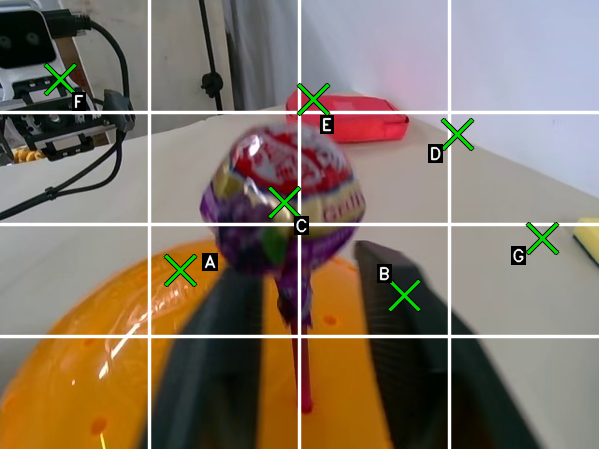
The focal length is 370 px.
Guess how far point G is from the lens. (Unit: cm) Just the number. 41.3
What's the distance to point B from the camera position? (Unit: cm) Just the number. 7.0
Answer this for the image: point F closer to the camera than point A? no
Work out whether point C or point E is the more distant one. point E
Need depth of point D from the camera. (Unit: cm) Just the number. 66.5
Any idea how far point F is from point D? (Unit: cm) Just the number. 62.1
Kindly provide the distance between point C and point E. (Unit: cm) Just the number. 69.8
